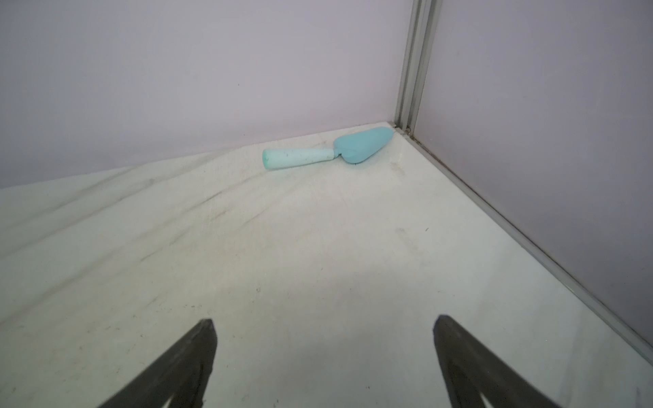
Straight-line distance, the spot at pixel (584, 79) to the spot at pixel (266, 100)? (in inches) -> Roughly 14.9 inches.
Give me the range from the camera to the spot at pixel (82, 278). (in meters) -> Roughly 0.216 meters.
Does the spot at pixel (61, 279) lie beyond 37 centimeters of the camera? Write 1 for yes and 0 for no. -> 0
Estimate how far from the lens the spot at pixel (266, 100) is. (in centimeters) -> Roughly 38.4 centimeters.
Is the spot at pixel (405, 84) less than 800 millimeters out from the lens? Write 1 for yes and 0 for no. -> 1
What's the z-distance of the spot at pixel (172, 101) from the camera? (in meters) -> Roughly 0.350 meters.
